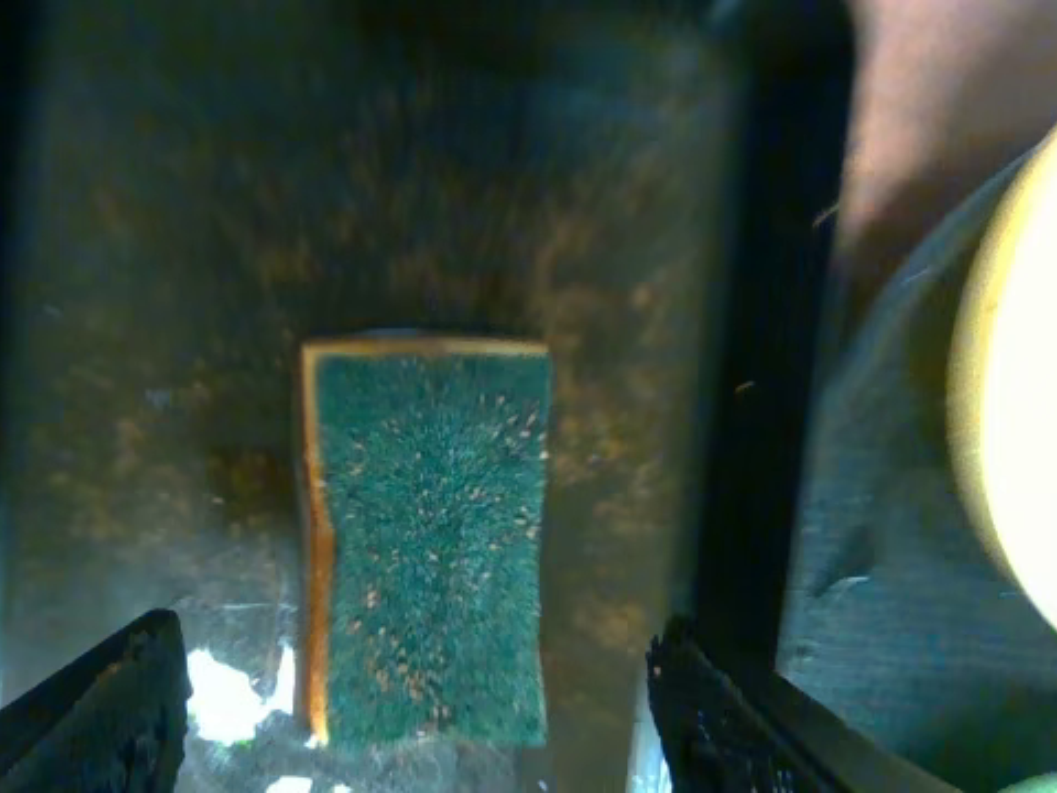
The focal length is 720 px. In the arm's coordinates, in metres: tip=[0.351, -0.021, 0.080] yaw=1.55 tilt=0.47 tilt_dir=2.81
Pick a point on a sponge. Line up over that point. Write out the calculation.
Sponge: at (432, 540)
Where the gripper would land: (377, 554)
Gap right in the picture ~ 0.012 m
Gap up in the picture ~ 0.003 m
Picture right, in the arm's axes = (cos(yaw), sin(yaw)) = (cos(1.55), sin(1.55)) = (0.021, 1.000)
Picture up, in the arm's axes = (-sin(yaw), cos(yaw)) = (-1.000, 0.021)
Move = gap right * picture right + gap up * picture up = 0.012 * (0.021, 1.000) + 0.003 * (-1.000, 0.021) = (-0.003, 0.012) m
New position = tip + move = (0.351, -0.021) + (-0.003, 0.012) = (0.348, -0.009) m
Distance to move = sqrt((-0.003)**2 + 0.012**2) = 0.012 m
Lined up before the move (within 0.02 m)? 0.012 < 0.02, so yes
